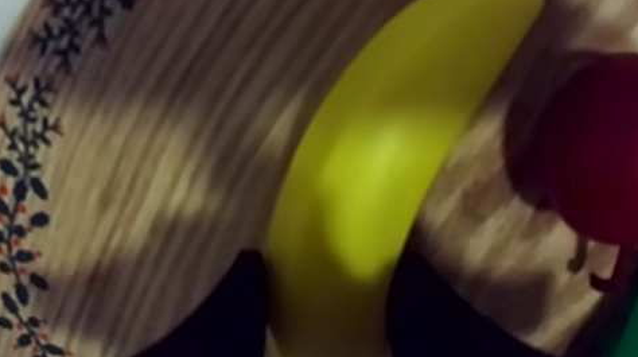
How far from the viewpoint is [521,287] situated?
163 millimetres

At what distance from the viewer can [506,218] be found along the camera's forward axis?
0.515 ft

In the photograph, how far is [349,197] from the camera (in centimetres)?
11.1

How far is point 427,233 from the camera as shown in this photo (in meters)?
0.159

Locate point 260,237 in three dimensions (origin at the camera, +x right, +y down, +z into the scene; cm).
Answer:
(-1.8, 1.8, 15.9)

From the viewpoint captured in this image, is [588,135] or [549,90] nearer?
[588,135]

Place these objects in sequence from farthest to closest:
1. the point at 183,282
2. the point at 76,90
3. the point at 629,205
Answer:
the point at 183,282 → the point at 76,90 → the point at 629,205

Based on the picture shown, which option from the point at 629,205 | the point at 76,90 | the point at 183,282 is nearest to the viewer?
the point at 629,205

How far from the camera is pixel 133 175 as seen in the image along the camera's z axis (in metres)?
0.152

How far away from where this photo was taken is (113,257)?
0.522 ft

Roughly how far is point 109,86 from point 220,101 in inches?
1.33

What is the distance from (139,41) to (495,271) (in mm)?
132

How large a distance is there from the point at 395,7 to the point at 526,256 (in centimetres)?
9.0

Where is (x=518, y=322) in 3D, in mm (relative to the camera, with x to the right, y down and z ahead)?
(69, 50, 167)

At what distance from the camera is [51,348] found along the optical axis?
6.55 inches

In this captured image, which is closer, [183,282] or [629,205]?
[629,205]

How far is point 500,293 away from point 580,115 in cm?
7.3

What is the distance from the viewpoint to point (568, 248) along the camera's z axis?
0.159m

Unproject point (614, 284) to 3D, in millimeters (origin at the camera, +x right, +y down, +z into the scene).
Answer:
(94, 34, 144)

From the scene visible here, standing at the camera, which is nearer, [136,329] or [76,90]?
[76,90]

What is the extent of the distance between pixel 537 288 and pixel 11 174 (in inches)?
7.03

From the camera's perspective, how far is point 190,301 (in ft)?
0.543
